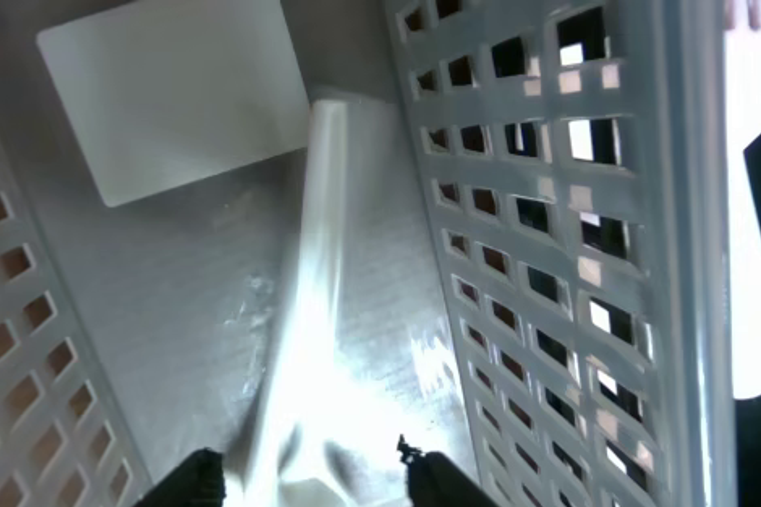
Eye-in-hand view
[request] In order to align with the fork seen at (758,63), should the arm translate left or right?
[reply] right
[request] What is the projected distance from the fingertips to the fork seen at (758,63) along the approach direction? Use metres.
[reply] 0.072 metres
